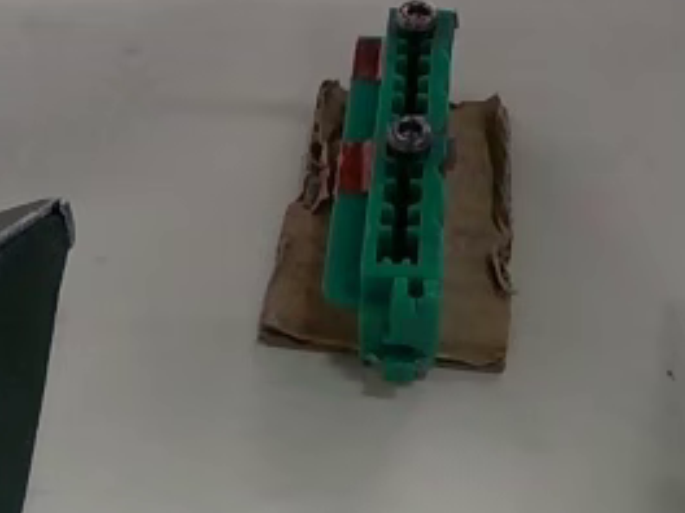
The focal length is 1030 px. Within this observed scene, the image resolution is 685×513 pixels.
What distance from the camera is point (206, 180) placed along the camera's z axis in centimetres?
12.9

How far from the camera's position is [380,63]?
0.125 m

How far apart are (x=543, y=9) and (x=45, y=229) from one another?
0.280 feet

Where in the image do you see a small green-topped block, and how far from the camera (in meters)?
(390,200), 0.113 meters

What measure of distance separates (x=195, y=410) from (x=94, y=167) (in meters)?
0.038

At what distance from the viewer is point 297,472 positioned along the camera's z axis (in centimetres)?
10.5

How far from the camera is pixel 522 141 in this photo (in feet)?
0.435

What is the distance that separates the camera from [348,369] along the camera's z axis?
0.113m

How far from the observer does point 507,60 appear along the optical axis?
14.2 centimetres

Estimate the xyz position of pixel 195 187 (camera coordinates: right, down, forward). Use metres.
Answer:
(-0.018, -0.009, 0.129)

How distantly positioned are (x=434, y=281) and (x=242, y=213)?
3.1 centimetres

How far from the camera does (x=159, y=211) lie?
0.414ft

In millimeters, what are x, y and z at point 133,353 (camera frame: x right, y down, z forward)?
(-23, 10, 114)

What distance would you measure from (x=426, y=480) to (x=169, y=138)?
0.187ft

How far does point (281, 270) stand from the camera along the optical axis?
4.68 inches
